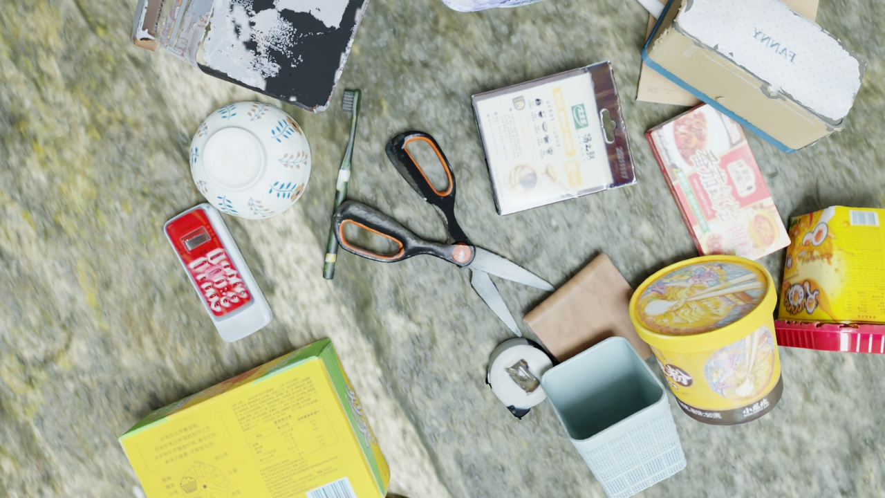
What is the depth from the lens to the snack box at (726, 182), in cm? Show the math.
Edge pixels: (687, 110), (754, 260)
Physical span across the view ≈ 15.3 cm
Span in pixels = √((754 - 687)² + (260 - 110)²) = 164 px
Focal length ≈ 630 px
Distance = focal length · physical span / span in pixels = 630 · 15.3 / 164 = 58.8 cm
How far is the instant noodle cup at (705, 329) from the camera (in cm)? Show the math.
Edge pixels: (708, 255), (707, 423)
Physical span across the view ≈ 15.0 cm
Span in pixels = √((708 - 707)² + (423 - 255)²) = 168 px
Distance = focal length · physical span / span in pixels = 630 · 15.0 / 168 = 56.2 cm
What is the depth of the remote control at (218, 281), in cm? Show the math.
Edge pixels: (184, 211), (251, 334)
Physical span across the view ≈ 13.8 cm
Span in pixels = √((251 - 184)² + (334 - 211)²) = 140 px
Distance = focal length · physical span / span in pixels = 630 · 13.8 / 140 = 62.1 cm
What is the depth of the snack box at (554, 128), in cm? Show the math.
Edge pixels: (485, 154), (624, 121)
Physical span across the view ≈ 13.1 cm
Span in pixels = √((624 - 485)² + (154 - 121)²) = 143 px
Distance = focal length · physical span / span in pixels = 630 · 13.1 / 143 = 57.7 cm
